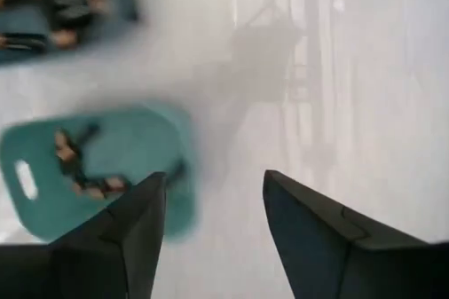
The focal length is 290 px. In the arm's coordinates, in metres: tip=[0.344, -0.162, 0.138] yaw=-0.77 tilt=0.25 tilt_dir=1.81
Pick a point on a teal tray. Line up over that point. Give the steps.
Teal tray: pixel (142, 142)
Spot straight below the gripper: (236, 123)
Error right in the image ~ -0.084 m
Error up in the image ~ -0.021 m
Image right, in the arm's axes = (cos(yaw), sin(yaw)) = (cos(-0.77), sin(-0.77)) = (0.718, -0.696)
Image up, in the arm's axes = (-sin(yaw), cos(yaw)) = (0.696, 0.718)
Move = error right * image right + error up * image up = -0.084 * (0.718, -0.696) + (-0.021) * (0.696, 0.718) = (-0.075, 0.043) m
Goal = tip + move = (0.344, -0.162) + (-0.075, 0.043) = (0.269, -0.119) m
Distance to move = sqrt((-0.075)**2 + 0.043**2) = 0.086 m
Lined up already (within 0.02 m)? 0.086 >= 0.02, so no
